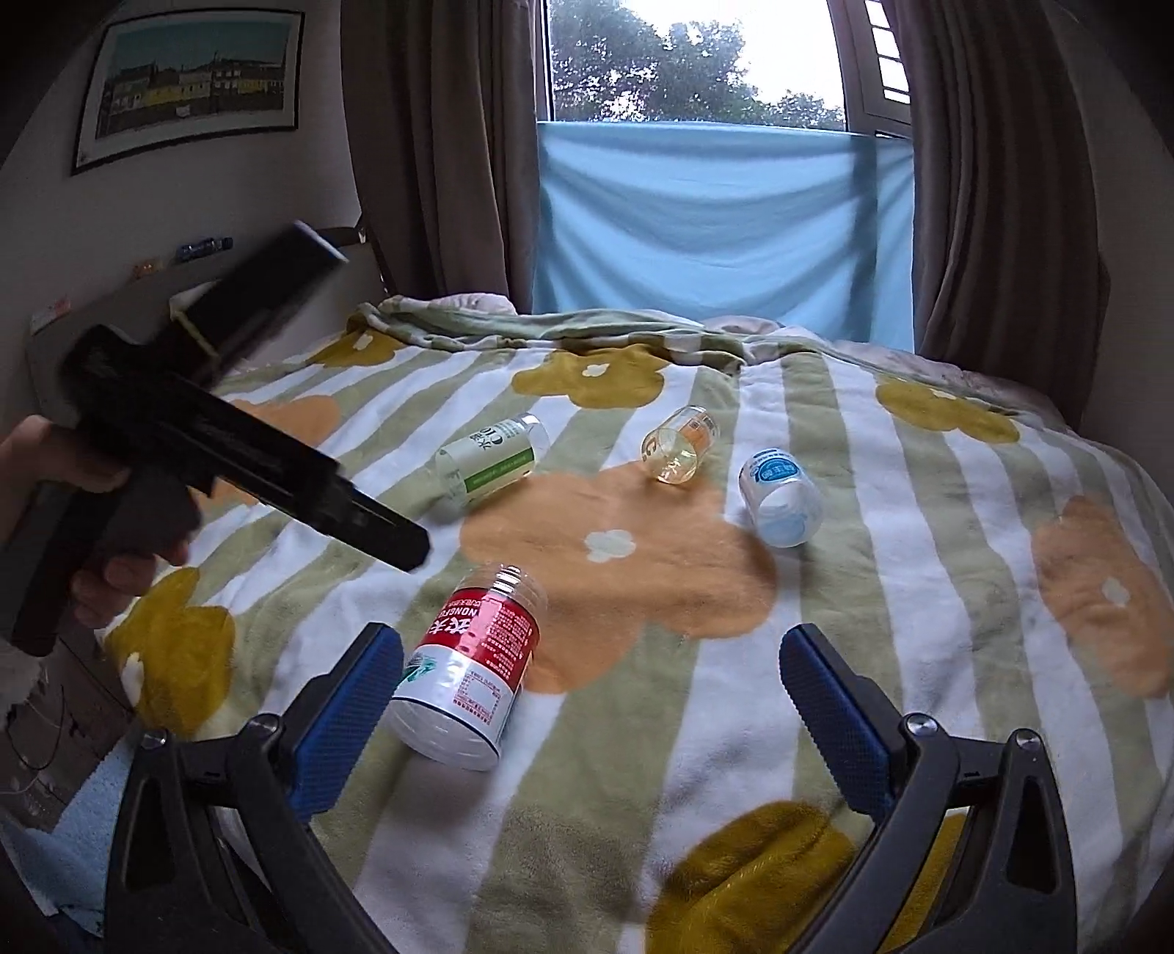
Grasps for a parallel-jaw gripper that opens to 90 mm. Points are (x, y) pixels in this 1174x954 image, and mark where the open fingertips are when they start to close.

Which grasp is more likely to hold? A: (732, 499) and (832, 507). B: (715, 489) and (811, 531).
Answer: A

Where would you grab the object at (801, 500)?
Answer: [[727, 487], [831, 505]]

